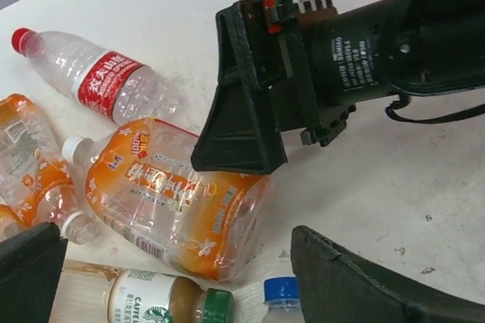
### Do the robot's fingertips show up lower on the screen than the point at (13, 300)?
No.

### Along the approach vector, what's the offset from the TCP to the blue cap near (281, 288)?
Approx. 1.8 in.

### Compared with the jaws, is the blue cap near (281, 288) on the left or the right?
Looks like right.

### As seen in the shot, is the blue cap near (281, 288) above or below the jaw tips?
The blue cap near (281, 288) appears below the jaw tips in the shot.

